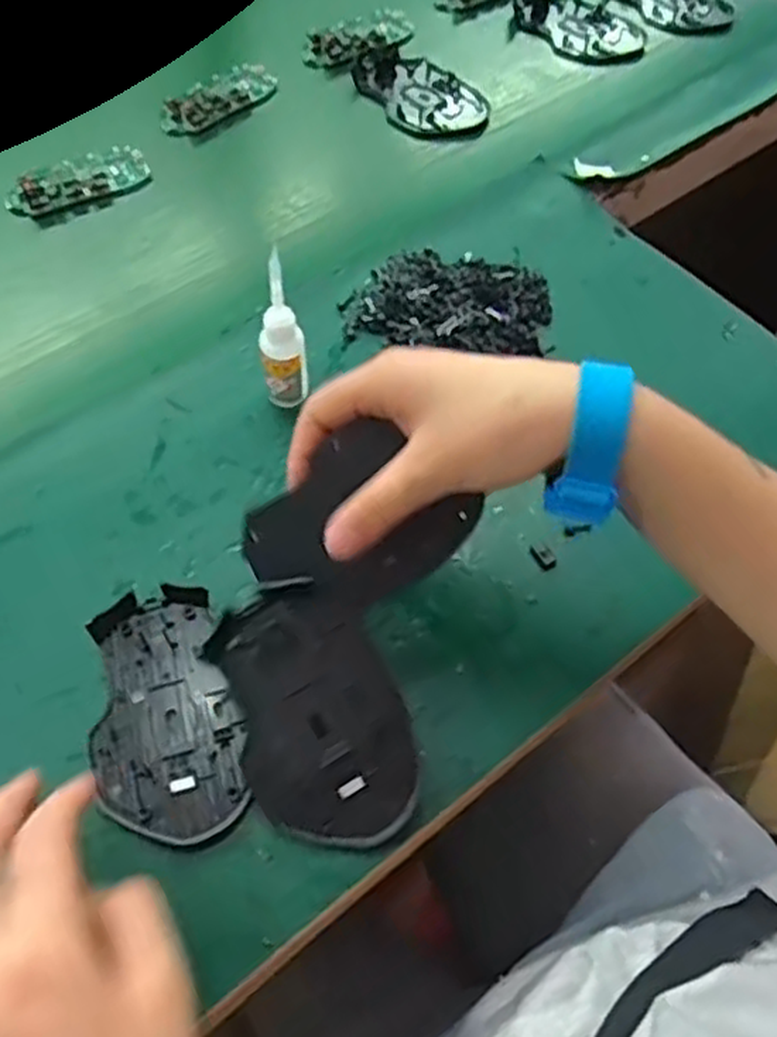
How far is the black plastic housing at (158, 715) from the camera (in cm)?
37.9
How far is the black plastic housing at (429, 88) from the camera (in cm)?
64.8
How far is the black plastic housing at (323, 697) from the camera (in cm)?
36.9
